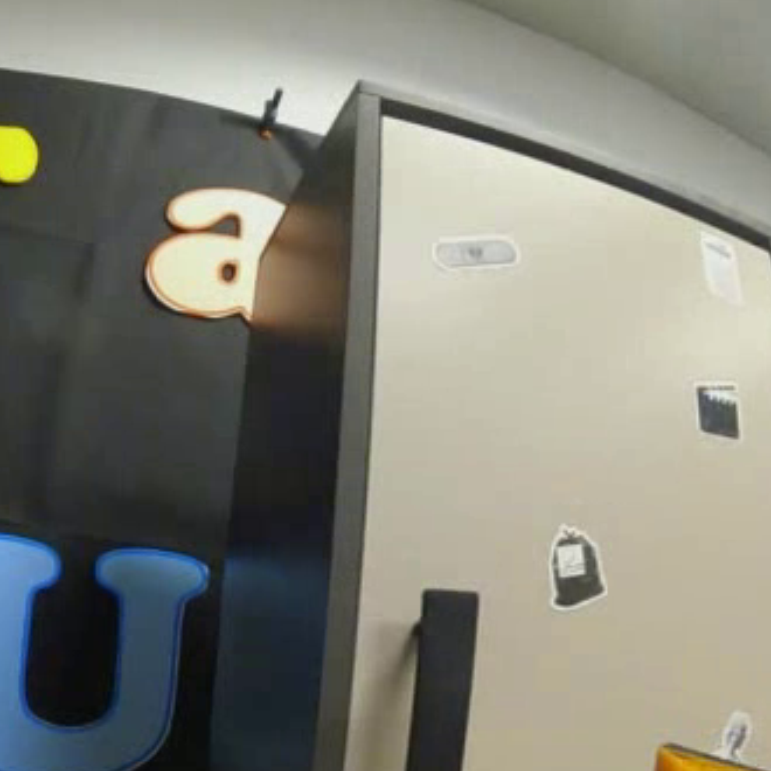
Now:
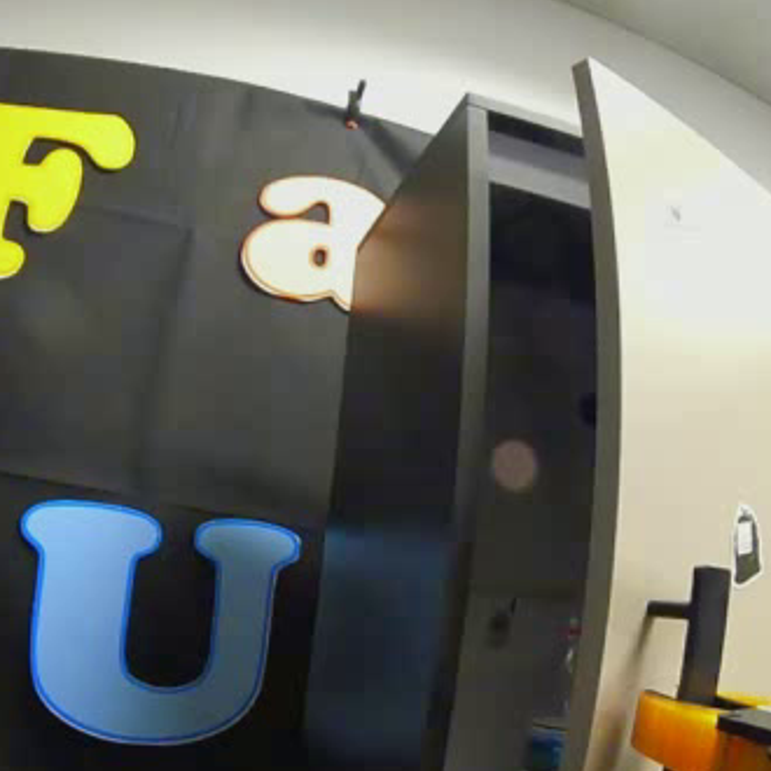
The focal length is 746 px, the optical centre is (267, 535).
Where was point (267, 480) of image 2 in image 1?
[166, 506]
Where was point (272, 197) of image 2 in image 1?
[179, 210]
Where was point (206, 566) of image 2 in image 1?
[109, 598]
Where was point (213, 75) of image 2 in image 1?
[125, 86]
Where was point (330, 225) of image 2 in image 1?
[240, 238]
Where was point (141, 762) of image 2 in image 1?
out of view
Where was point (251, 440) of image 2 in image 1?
[150, 464]
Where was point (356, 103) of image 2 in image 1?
[272, 113]
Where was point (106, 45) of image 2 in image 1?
[18, 57]
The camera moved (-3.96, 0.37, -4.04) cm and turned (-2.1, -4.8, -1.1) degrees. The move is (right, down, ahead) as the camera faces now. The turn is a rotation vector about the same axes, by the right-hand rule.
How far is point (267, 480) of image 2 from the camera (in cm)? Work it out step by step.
Match in image 1: (166, 506)
Lens distortion: too large to triangulate
Estimated depth ≈ 88.5 cm
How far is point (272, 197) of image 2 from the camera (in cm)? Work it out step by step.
Match in image 1: (179, 210)
Lens distortion: too large to triangulate
Estimated depth ≈ 91.0 cm
